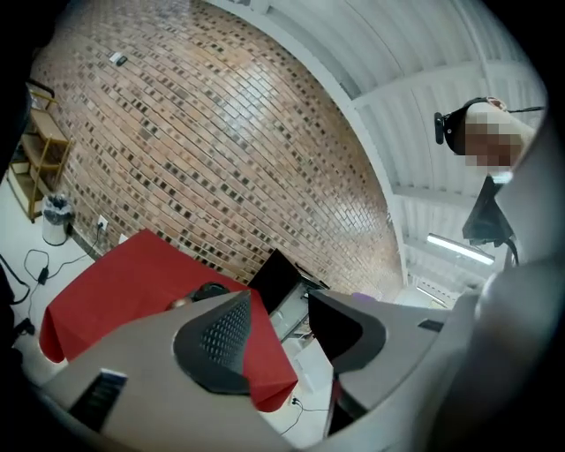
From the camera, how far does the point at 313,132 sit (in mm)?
1002

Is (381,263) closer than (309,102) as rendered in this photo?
No

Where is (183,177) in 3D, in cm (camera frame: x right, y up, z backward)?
(-62.4, 28.3, -74.2)

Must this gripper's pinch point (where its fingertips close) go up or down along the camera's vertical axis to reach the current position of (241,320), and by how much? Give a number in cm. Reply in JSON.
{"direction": "down", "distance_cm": 2.1}

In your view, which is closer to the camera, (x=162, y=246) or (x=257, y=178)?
(x=162, y=246)

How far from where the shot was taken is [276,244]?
1130 mm

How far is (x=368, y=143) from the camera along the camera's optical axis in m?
1.29

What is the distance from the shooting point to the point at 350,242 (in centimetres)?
153.3

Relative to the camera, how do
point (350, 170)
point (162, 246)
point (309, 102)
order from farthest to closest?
point (350, 170) → point (309, 102) → point (162, 246)

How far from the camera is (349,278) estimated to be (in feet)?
5.83

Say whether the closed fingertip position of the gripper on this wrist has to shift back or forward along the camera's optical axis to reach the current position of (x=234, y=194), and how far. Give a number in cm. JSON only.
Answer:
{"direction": "forward", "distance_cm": 79.0}

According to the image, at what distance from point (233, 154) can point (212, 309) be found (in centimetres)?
95.2

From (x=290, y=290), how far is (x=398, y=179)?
2394 mm

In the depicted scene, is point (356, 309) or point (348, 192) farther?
point (348, 192)

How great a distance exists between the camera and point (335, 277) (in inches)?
63.27

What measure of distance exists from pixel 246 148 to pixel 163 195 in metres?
0.65

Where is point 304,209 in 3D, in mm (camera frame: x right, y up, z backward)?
(226, 100, -1149)

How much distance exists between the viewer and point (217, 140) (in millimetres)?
765

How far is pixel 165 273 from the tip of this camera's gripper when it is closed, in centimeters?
59.6

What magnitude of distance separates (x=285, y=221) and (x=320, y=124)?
0.92 meters

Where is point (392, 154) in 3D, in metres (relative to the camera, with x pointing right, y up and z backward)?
(1.632, 0.960, -1.435)

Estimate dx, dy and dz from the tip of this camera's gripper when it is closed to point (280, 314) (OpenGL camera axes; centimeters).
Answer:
(0.5, -57.3, -66.8)

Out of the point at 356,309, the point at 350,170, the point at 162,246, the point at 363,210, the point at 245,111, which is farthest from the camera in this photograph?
the point at 363,210

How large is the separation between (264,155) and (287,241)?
727 mm

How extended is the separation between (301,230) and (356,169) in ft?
3.05

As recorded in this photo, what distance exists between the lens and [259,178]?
0.94 meters

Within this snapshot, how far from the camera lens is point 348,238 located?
1503mm
